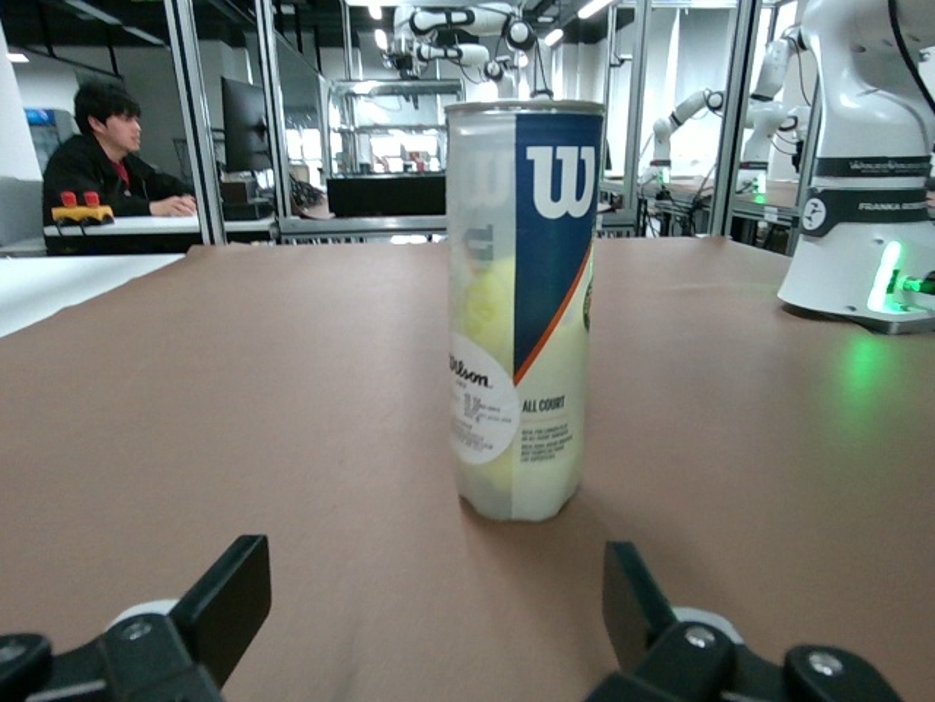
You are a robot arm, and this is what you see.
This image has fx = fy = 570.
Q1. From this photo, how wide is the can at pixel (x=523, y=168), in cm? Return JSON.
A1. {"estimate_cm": 6.9}

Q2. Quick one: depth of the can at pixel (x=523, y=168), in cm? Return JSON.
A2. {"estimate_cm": 24.2}

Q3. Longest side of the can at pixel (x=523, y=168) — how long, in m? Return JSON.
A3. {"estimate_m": 0.208}

